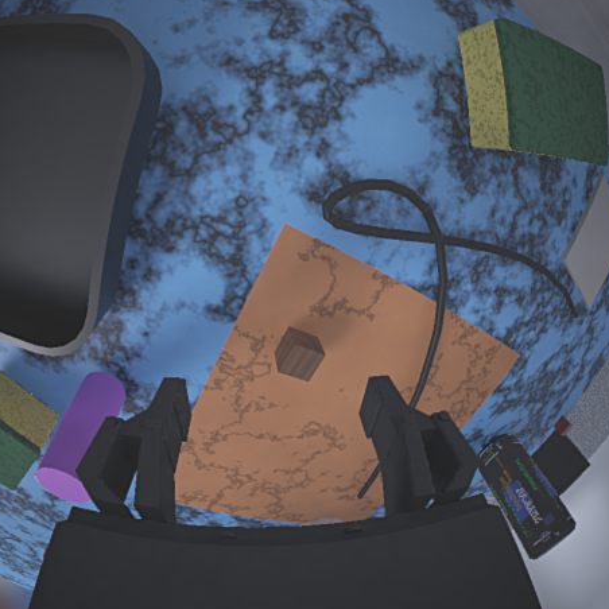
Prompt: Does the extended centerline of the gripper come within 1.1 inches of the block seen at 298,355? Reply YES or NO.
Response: YES

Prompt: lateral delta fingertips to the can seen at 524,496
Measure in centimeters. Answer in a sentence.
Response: The side-to-side move that centers the gripper on the can seen at 524,496 is 22.9 centimeters to the right.

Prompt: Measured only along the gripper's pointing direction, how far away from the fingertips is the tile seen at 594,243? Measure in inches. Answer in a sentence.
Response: The fingertips would come level with the tile seen at 594,243 after a forward move of 2.5 inches.

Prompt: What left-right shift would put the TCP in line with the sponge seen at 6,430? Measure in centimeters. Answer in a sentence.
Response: The TCP must translate sideways to align with the sponge seen at 6,430, by 16.6 centimeters to the left.

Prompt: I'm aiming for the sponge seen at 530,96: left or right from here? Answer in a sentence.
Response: To center on the sponge seen at 530,96, the arm must translate right.

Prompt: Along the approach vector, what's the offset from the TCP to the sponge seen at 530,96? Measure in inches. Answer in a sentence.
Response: Along the gripper's pointing direction, the sponge seen at 530,96 lies ahead of the fingertips by 1.0 inches.

